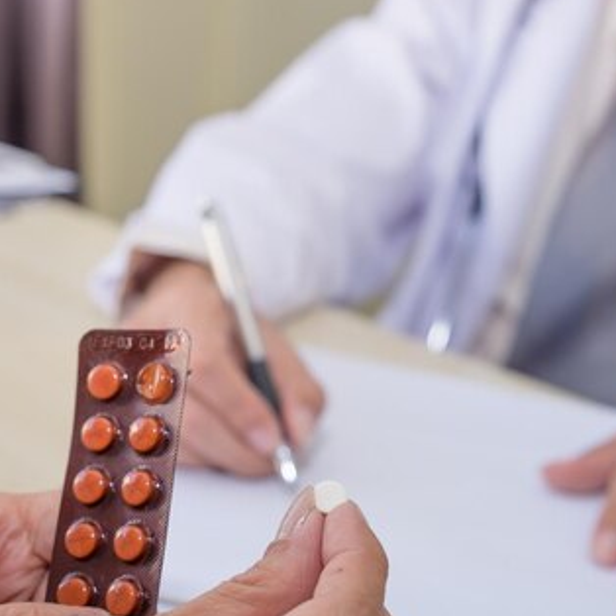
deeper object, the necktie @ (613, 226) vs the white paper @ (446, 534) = necktie
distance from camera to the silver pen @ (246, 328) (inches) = 34.7
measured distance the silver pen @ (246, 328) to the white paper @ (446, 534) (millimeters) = 162
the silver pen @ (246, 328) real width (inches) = 0.4
